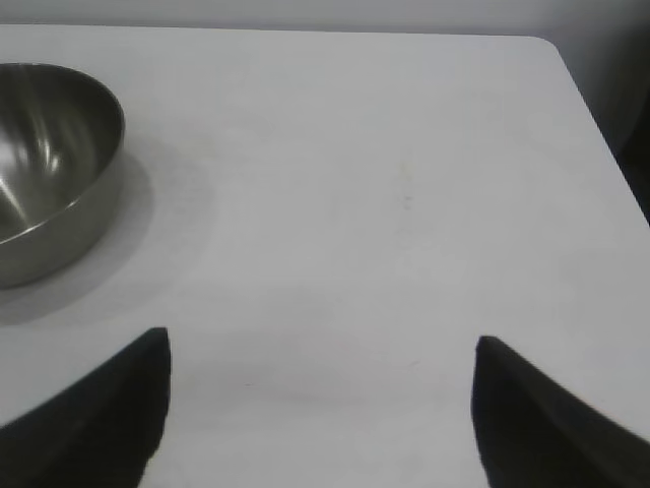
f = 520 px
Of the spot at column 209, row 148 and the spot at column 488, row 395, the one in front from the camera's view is the spot at column 488, row 395.
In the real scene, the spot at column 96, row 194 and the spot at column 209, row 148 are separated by 0.160 m, point to point.
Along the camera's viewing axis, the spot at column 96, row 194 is 0.370 m out.
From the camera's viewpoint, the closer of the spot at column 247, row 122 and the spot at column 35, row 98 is the spot at column 35, row 98.
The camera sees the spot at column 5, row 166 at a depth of 0.467 m.
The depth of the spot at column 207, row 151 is 0.509 m.
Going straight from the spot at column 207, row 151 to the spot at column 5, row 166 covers 0.175 m.
